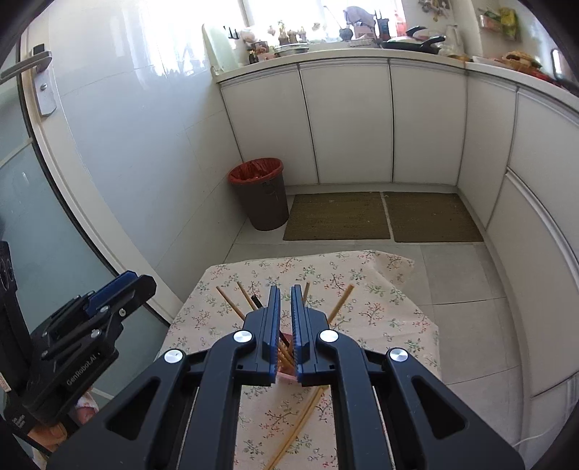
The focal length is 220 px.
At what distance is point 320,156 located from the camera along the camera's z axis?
107.0 centimetres

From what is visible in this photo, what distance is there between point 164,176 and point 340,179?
86.7 centimetres

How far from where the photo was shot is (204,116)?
812 mm

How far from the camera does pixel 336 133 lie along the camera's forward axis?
0.963 meters

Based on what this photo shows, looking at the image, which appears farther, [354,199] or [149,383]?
[354,199]

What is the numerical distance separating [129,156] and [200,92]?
48.6 centimetres

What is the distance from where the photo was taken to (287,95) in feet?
2.864

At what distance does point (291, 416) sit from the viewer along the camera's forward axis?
30.7cm

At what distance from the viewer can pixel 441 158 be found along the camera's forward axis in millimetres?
885

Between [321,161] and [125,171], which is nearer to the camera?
[125,171]

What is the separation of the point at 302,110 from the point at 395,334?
3.162ft

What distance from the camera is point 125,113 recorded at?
0.440 meters

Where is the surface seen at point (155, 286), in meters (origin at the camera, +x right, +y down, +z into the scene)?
(-0.100, 0.036, 0.148)

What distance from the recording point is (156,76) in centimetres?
51.0

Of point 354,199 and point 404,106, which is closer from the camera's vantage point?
point 404,106

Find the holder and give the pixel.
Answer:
[286, 376]

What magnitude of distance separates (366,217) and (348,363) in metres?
1.058

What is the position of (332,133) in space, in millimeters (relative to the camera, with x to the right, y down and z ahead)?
(221, -504, 966)
